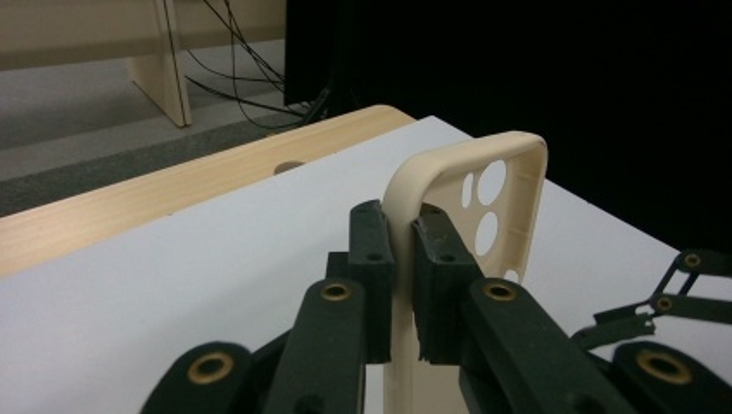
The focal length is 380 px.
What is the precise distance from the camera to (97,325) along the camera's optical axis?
0.255 meters

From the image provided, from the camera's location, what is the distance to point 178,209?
380mm

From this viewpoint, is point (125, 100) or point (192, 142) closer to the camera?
point (192, 142)

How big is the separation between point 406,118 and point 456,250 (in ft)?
1.796

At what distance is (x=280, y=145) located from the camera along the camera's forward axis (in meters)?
0.495

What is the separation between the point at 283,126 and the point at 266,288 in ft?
5.107

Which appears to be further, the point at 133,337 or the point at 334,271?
the point at 133,337

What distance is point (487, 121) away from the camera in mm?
1140

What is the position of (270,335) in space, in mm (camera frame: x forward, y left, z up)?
(269, 69, -92)

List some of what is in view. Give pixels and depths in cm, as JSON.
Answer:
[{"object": "beige phone case", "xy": [510, 185], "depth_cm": 19.7}]

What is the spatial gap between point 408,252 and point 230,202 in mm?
302

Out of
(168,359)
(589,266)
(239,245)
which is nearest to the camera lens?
(168,359)

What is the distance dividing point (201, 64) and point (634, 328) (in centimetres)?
232.2

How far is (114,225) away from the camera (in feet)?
1.155

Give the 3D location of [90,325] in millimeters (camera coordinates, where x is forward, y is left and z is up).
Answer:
(254, 188, -80)

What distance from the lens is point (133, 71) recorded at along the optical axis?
1.805 metres

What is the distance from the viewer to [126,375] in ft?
0.768

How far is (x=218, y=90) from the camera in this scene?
194.5cm
